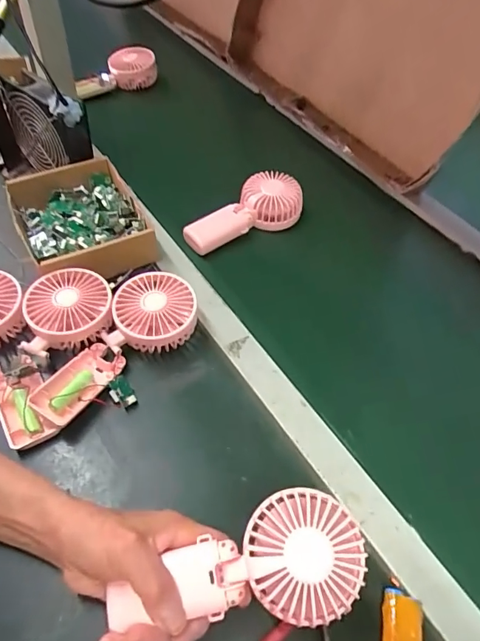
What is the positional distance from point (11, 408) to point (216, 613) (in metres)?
0.262

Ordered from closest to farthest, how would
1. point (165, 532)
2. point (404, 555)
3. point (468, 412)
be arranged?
1. point (165, 532)
2. point (404, 555)
3. point (468, 412)

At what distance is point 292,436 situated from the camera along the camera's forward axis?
0.424m

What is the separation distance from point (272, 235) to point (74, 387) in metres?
0.331

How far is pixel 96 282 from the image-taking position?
1.535 feet

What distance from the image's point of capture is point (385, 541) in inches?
14.86

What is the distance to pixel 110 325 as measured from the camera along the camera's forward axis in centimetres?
46.4

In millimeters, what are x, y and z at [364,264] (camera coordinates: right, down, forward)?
(168, -76, 578)

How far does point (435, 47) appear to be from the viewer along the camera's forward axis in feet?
3.426

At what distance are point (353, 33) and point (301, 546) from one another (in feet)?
3.225

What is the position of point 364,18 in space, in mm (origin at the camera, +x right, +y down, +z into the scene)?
(249, -601, 857)

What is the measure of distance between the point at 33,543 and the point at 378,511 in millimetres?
287

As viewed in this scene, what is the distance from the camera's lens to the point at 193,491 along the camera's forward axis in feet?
1.320

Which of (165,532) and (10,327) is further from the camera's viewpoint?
(10,327)

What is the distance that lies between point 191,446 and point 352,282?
1.031 ft

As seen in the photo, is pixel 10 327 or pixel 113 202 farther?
pixel 113 202

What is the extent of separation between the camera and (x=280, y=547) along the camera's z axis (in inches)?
11.82

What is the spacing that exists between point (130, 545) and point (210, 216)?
0.413 meters

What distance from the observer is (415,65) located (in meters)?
1.072

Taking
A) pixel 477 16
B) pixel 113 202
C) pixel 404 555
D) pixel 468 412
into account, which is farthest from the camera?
pixel 477 16

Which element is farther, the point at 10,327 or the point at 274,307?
the point at 274,307

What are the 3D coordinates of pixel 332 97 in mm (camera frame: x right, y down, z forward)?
(243, -586, 1129)

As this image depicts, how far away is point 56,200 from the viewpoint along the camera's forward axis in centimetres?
56.2
